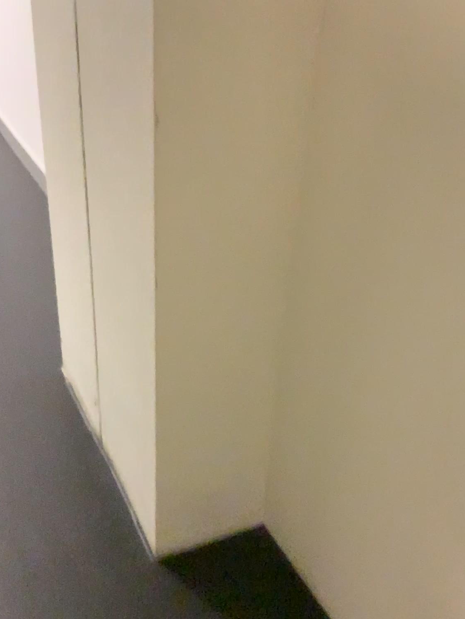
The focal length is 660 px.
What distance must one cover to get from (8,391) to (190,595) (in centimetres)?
63

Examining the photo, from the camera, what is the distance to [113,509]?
1.08 m

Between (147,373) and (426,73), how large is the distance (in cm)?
49

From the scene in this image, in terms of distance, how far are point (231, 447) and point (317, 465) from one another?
133 millimetres

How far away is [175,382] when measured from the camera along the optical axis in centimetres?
84

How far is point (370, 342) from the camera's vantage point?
733 mm

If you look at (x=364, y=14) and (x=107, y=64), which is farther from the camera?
(x=107, y=64)

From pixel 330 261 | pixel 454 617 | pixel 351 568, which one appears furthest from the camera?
pixel 351 568

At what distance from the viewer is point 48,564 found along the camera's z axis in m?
0.97

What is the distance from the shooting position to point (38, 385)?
1.38 metres

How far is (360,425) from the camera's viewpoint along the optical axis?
30.4 inches

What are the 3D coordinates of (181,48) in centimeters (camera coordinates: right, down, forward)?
(-5, -26, 66)

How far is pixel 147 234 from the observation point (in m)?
0.77

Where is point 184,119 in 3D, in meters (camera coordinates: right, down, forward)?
(-0.05, -0.20, 0.70)

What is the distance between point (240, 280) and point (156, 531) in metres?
0.40

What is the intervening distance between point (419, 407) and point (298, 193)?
29 cm

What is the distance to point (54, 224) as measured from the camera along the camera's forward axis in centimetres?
118

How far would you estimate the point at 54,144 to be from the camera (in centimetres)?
103

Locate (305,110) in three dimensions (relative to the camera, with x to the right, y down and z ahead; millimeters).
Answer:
(82, -225, 761)

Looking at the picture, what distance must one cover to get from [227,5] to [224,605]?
0.78 meters

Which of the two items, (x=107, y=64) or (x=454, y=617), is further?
(x=107, y=64)

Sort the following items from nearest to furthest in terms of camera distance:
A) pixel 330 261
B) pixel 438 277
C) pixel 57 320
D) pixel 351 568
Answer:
pixel 438 277 < pixel 330 261 < pixel 351 568 < pixel 57 320

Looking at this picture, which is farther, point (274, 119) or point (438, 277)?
point (274, 119)
